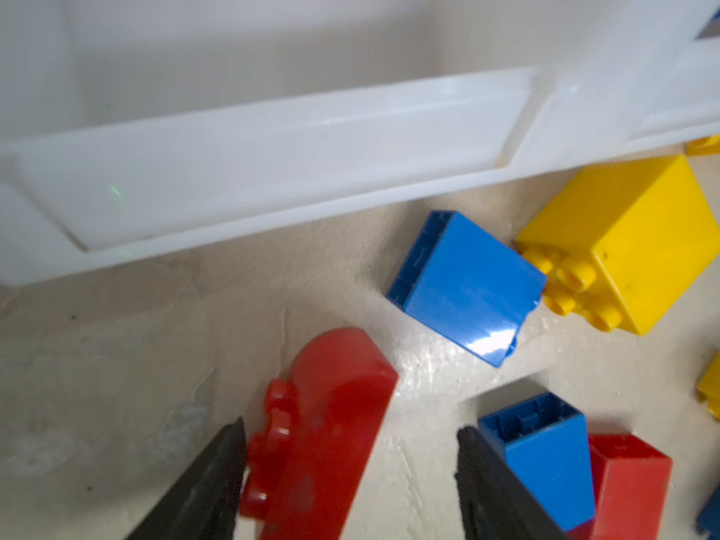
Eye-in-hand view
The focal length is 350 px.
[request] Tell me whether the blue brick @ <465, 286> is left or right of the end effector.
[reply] Looks like right.
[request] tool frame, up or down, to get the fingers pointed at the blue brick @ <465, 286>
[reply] The gripper should go up.
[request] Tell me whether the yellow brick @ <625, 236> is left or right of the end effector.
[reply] Looks like right.
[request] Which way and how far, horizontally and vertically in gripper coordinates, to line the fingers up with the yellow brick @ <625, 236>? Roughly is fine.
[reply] You'd move 0.08 metres right and 0.05 metres up.
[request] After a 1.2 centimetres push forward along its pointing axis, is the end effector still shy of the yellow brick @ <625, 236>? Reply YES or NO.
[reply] YES.
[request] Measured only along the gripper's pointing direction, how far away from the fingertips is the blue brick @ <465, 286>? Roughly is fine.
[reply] Approx. 0.03 metres.
